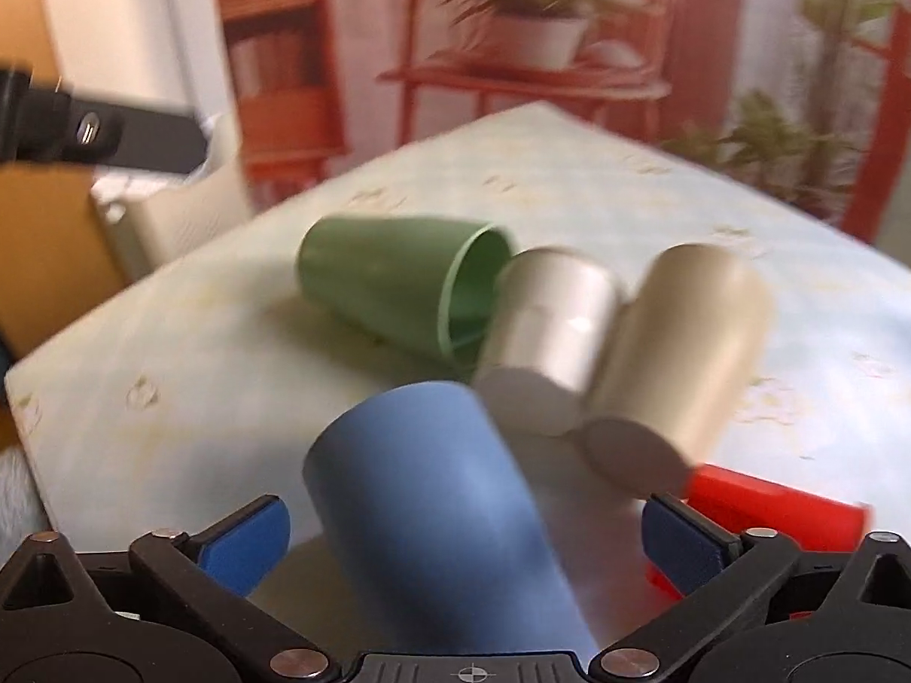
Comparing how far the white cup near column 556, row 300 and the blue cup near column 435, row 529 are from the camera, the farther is the white cup.
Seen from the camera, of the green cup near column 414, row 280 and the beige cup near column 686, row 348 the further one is the green cup.
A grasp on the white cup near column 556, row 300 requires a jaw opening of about 48 millimeters.
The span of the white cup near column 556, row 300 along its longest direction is 86 millimeters.
